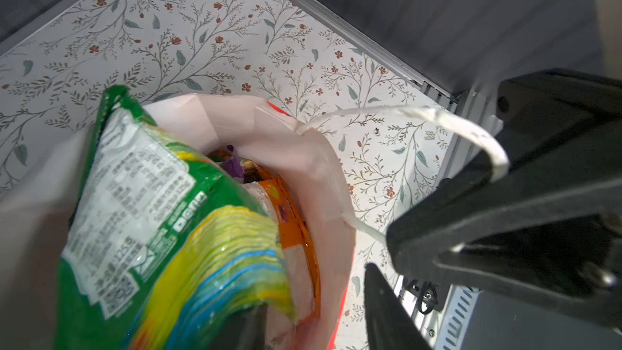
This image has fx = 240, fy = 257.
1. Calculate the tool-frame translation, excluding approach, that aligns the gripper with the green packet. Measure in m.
0.056 m left, then 0.008 m up.
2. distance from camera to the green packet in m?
Roughly 0.093 m.
